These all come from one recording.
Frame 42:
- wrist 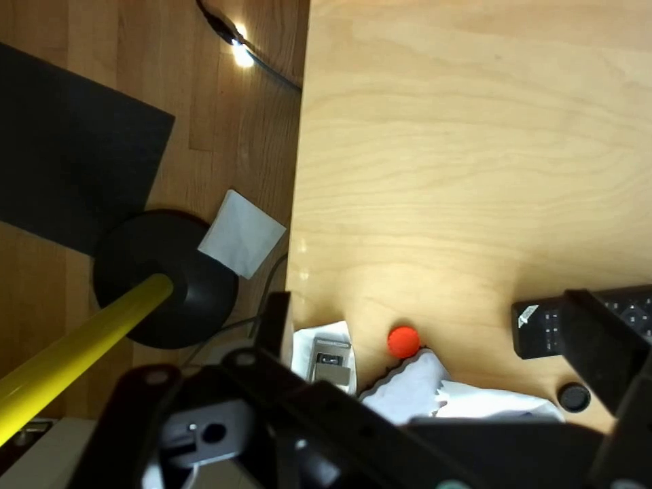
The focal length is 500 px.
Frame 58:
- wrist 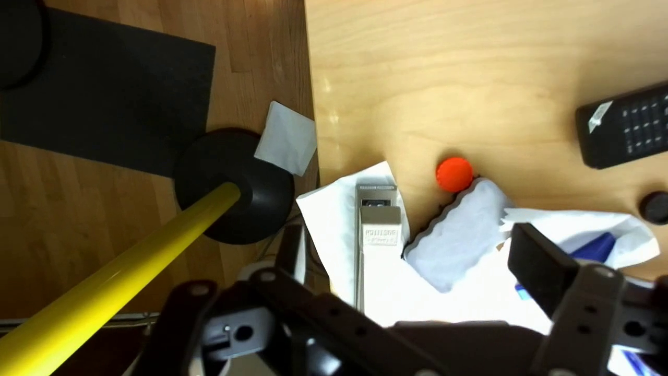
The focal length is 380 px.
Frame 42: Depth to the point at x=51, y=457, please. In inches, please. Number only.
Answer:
46.3
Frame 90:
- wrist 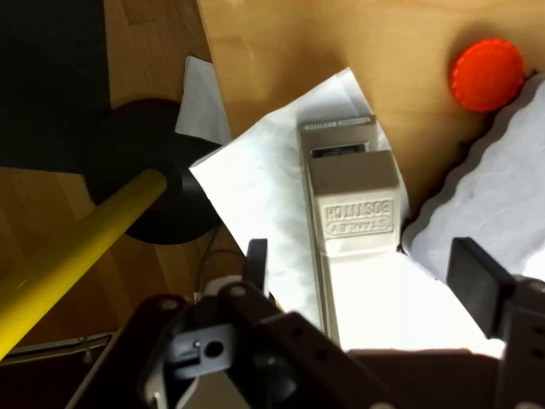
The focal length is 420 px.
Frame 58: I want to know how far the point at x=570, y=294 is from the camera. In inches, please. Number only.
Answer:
3.8
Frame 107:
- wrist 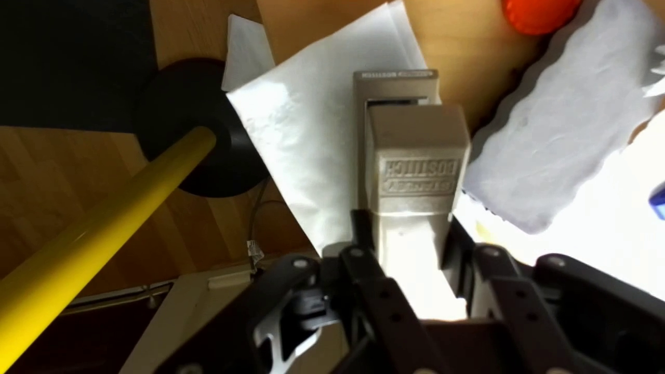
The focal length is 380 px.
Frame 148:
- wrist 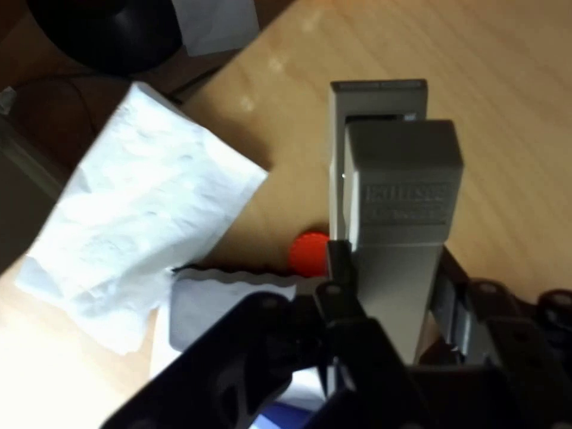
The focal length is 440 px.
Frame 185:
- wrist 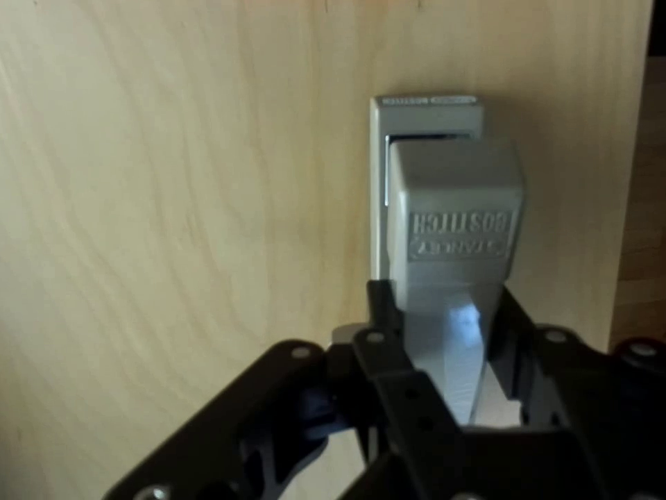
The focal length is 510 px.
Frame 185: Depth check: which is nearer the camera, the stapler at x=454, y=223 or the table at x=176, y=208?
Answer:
stapler
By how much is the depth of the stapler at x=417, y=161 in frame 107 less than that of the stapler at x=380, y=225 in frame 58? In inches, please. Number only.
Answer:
6.8
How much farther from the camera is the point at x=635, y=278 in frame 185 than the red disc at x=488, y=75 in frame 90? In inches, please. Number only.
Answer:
35.9
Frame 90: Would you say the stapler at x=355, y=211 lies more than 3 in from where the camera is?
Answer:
Yes.
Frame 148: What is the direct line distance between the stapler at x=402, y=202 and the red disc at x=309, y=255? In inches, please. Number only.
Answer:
6.1
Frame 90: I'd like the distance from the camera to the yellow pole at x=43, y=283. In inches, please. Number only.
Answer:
20.1
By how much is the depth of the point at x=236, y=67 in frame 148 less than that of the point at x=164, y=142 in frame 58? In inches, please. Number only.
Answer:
34.2
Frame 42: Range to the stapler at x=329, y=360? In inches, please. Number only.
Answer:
18.9
